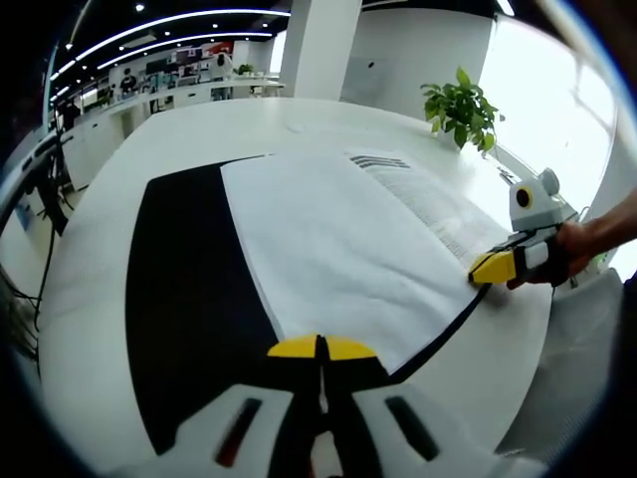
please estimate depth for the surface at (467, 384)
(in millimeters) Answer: 101 millimeters
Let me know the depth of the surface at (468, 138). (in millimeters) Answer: 617 millimeters
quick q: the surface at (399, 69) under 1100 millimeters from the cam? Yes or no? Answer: No
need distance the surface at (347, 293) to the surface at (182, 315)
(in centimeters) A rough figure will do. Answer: 12 centimeters
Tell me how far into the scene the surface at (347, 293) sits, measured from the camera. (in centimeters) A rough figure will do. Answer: 15 centimeters
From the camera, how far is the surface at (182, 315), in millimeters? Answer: 113 millimeters
